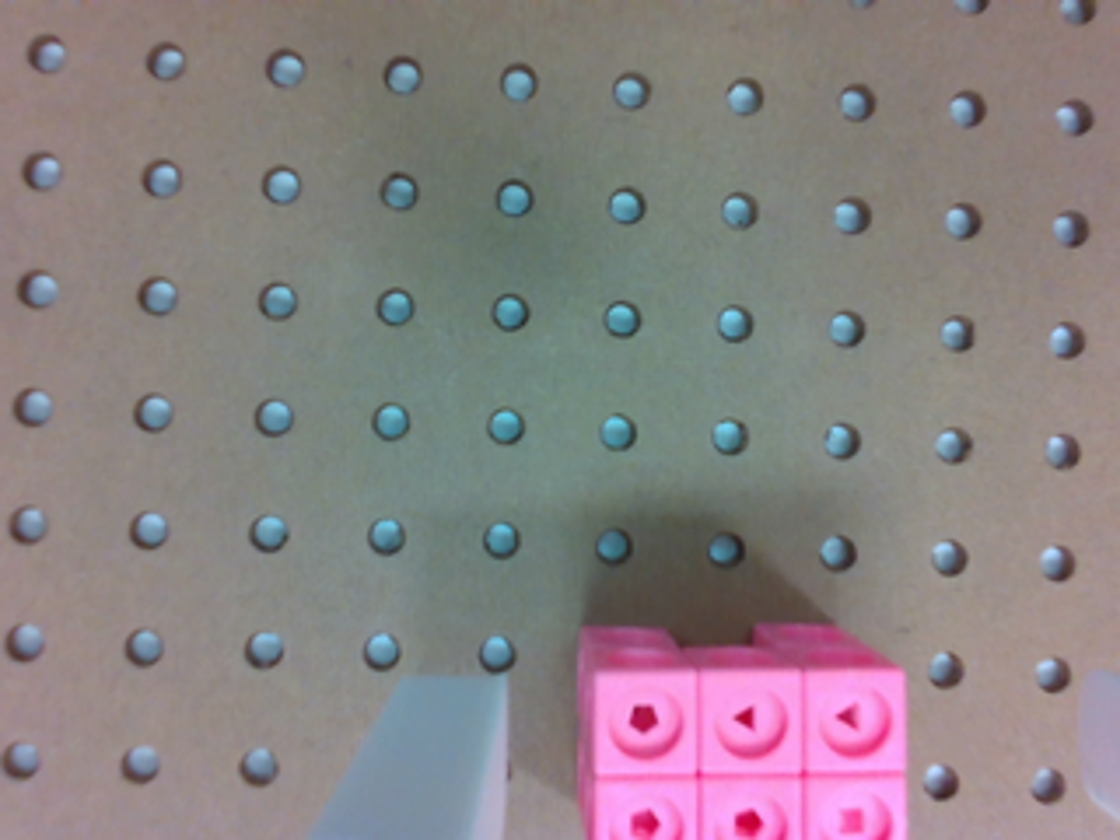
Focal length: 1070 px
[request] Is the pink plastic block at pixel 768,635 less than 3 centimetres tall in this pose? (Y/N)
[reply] Y.
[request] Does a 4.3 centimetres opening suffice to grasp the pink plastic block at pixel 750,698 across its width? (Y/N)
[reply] Y.
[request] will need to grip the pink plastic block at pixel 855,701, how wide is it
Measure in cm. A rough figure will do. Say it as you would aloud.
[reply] Two centimetres.
